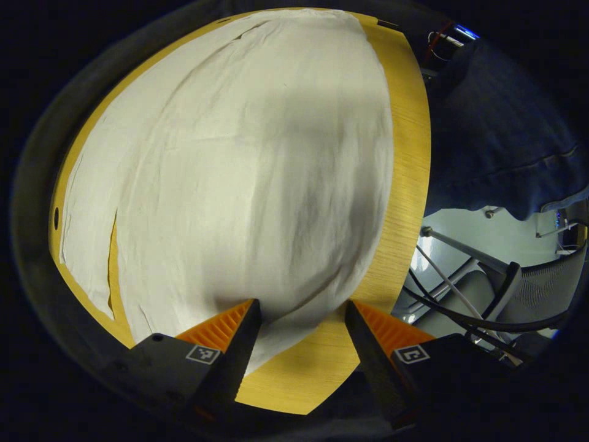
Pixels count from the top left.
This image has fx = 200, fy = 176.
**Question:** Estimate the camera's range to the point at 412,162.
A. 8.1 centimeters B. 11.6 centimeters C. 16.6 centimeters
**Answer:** B. 11.6 centimeters

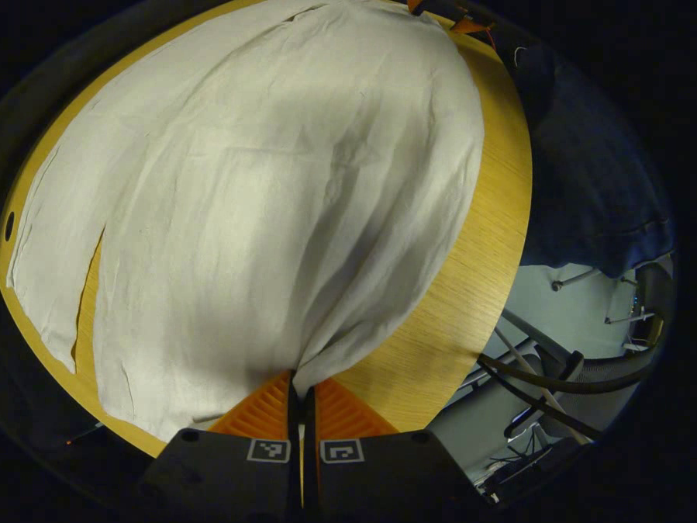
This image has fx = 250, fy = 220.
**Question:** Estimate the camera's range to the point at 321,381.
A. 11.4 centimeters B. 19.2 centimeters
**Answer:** A. 11.4 centimeters

